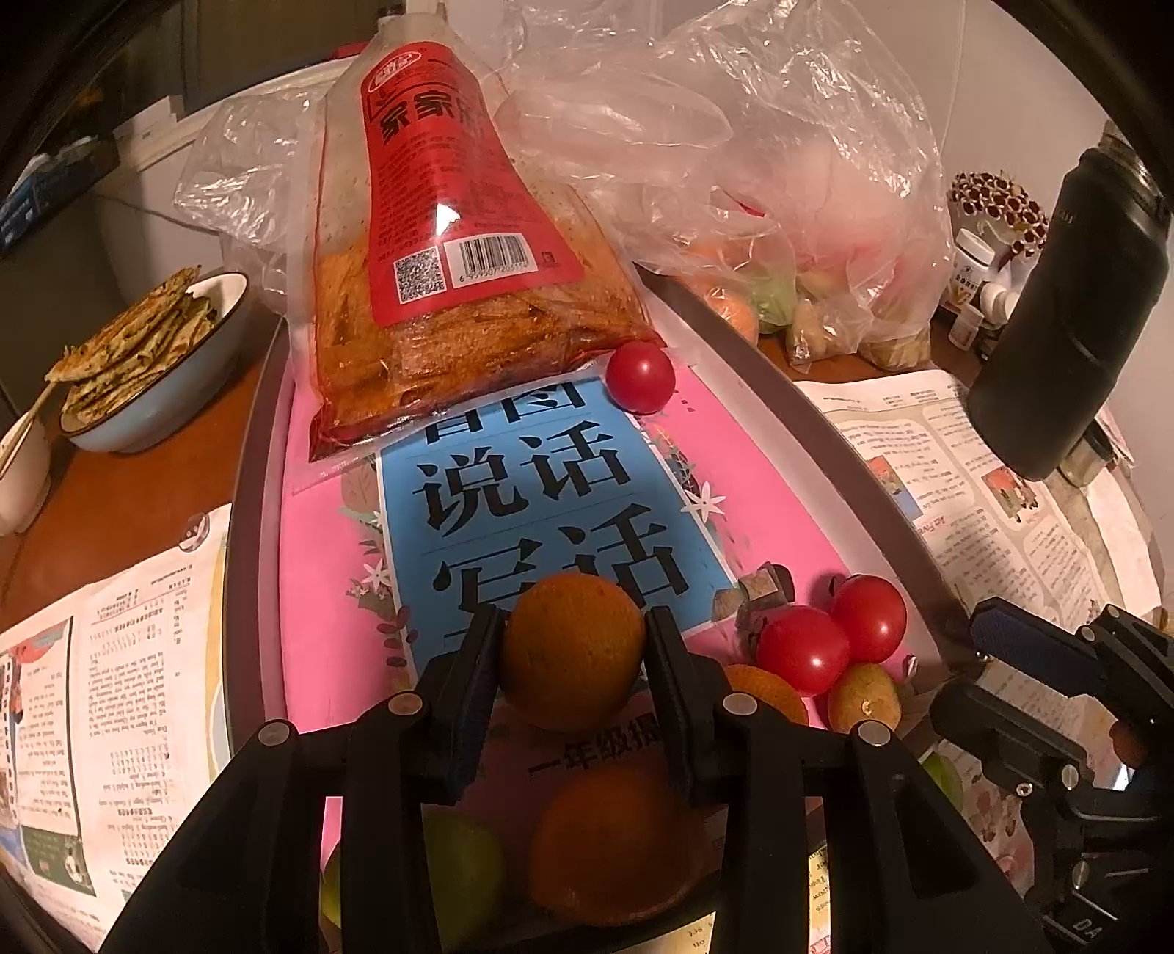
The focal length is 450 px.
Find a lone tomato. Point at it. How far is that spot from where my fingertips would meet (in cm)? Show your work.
Where the fingertips would meet: at (577, 620), depth ≈ 13.1 cm
Lone tomato: at (640, 377), depth ≈ 18.9 cm
Ahead = object depth − fingertip depth = 18.9 − 13.1 = 5.8 cm
Right of the fingertips ≈ 2.7 cm
Down from the fingertips ≈ -8.8 cm
Straight-line distance = √(ahead² + right² + down²) = √(5.8² + 2.7² + (-8.8)²) = 10.9 cm
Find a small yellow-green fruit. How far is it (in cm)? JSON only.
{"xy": [864, 698], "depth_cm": 10.4}
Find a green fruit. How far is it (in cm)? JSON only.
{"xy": [463, 874], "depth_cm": 6.9}
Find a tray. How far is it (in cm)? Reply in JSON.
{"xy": [246, 514], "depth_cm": 13.6}
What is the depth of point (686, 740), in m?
0.074
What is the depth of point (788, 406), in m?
0.184
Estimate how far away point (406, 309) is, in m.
0.167
